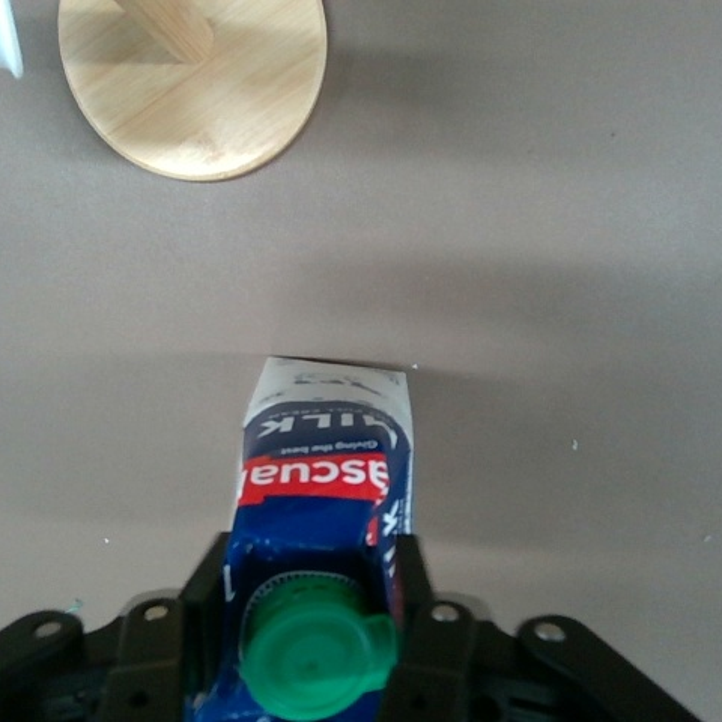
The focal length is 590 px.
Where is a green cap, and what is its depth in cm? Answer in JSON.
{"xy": [318, 662], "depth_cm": 12.7}
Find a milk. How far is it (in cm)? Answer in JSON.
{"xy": [325, 459], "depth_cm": 15.6}
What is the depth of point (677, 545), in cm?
33.7
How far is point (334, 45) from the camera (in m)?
0.28
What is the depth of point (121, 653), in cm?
10.4
